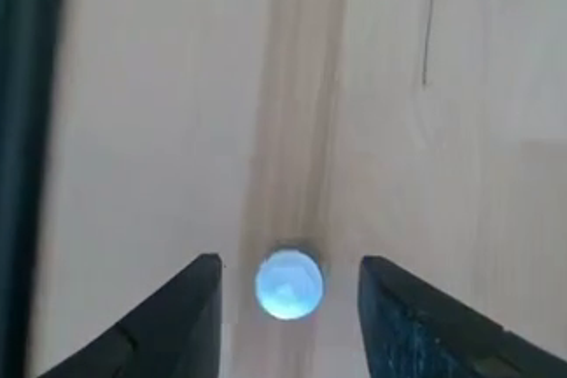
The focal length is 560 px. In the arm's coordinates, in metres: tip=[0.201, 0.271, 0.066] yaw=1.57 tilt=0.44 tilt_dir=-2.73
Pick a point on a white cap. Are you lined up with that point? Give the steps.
White cap: at (291, 277)
Where the gripper would land: (305, 265)
Offset right in the image ≈ -0.004 m
Offset up in the image ≈ -0.003 m
Image right, in the arm's axes = (cos(yaw), sin(yaw)) = (cos(1.57), sin(1.57)) = (0.001, 1.000)
Image up, in the arm's axes = (-sin(yaw), cos(yaw)) = (-1.000, 0.001)
Move = offset right × image right + offset up × image up = -0.004 × (0.001, 1.000) + (-0.003) × (-1.000, 0.001) = (0.003, -0.004) m
Goal = tip + move = (0.201, 0.271) + (0.003, -0.004) = (0.204, 0.267) m
Distance to move = √(0.003² + (-0.004)²) = 0.005 m
Lined up (within 0.02 m)? 0.005 < 0.02, so yes
